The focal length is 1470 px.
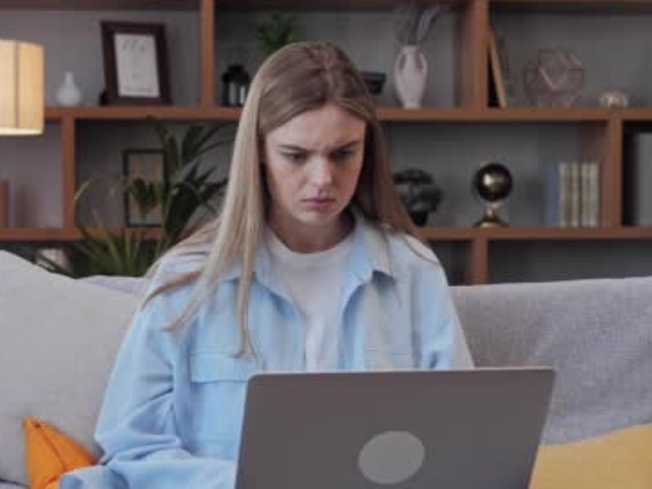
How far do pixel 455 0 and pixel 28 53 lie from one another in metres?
1.43

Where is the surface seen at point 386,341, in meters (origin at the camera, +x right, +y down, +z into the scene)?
(0.09, 0.14, 2.11)

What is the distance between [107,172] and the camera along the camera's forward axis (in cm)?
465

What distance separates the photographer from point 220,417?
203 cm

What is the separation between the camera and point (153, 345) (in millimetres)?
2039

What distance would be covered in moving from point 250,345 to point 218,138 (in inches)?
103

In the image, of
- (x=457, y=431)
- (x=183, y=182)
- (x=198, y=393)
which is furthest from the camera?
(x=183, y=182)

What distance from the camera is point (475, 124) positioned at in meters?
4.78

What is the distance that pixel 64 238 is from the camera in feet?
14.2

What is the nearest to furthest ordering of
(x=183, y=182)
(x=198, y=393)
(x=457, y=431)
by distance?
(x=457, y=431), (x=198, y=393), (x=183, y=182)

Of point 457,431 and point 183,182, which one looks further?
point 183,182

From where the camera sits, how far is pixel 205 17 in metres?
4.36

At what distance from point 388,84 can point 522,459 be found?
3083 millimetres

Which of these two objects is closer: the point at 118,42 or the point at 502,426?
the point at 502,426

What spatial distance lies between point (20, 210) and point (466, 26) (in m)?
1.52

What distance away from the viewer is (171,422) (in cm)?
202

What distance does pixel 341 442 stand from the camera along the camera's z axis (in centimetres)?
164

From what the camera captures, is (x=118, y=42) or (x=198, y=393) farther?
(x=118, y=42)

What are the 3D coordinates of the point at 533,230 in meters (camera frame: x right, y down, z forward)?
(0.63, -0.04, 4.49)

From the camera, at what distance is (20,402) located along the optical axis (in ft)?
6.75

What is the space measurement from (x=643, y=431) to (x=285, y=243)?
1.97ft

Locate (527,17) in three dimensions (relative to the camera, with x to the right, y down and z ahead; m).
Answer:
(0.65, -0.73, 4.79)

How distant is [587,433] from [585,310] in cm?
19
